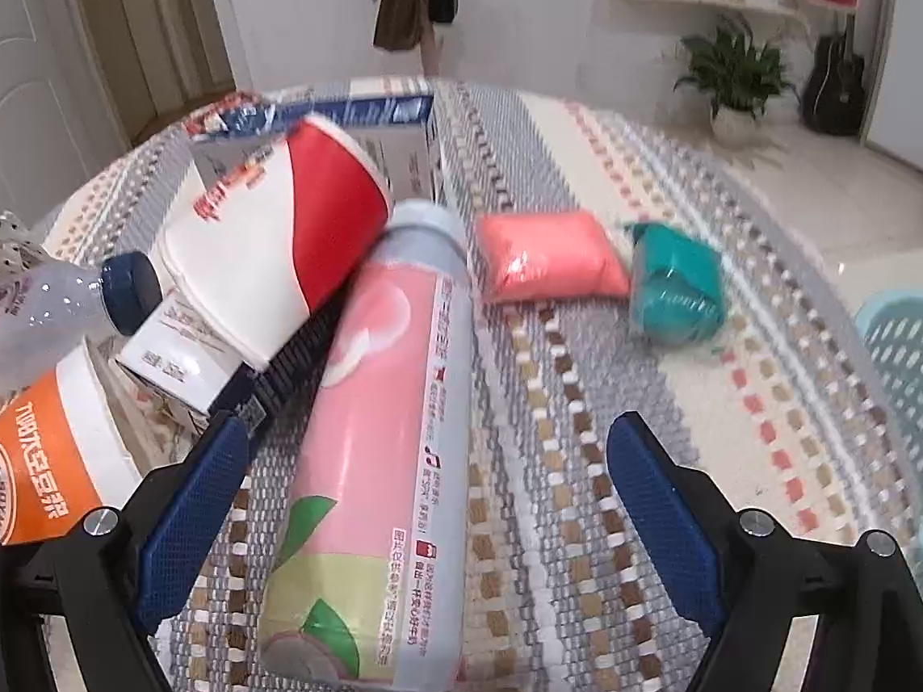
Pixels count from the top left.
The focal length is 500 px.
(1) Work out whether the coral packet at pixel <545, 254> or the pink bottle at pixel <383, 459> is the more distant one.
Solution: coral packet
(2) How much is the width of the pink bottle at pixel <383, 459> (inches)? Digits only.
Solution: 1.7
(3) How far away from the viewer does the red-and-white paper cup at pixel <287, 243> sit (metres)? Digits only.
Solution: 0.146
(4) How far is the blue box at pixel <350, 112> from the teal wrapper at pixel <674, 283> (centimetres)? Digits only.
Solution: 17.1
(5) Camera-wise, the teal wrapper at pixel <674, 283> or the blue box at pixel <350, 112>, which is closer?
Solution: teal wrapper
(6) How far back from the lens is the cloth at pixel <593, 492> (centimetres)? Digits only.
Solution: 14.7
